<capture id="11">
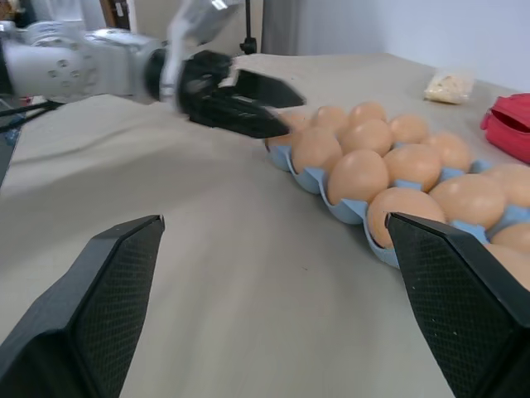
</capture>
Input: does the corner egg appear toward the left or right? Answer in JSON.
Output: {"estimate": "right"}
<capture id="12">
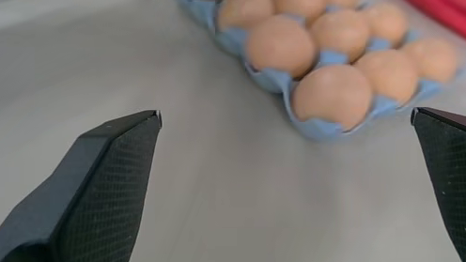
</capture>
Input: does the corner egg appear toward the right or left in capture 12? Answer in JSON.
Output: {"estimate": "right"}
